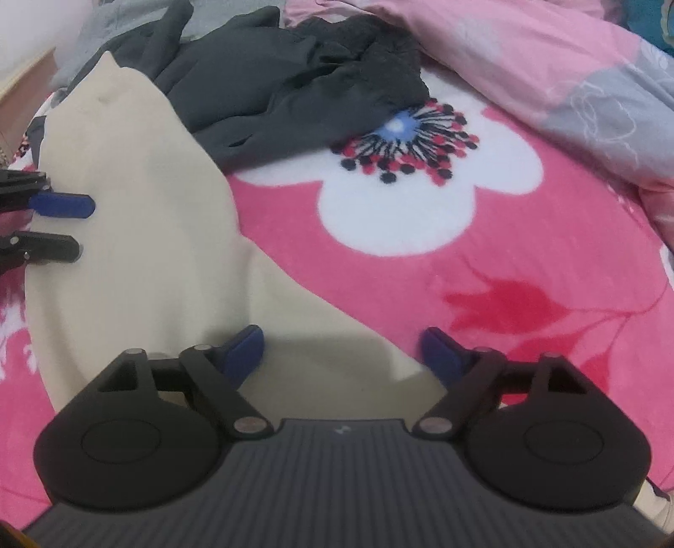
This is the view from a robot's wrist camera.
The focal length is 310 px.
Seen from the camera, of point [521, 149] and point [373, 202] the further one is point [521, 149].
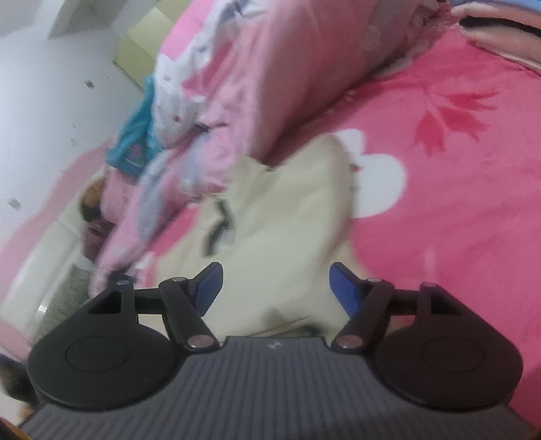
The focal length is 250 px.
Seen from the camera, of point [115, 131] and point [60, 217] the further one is point [115, 131].
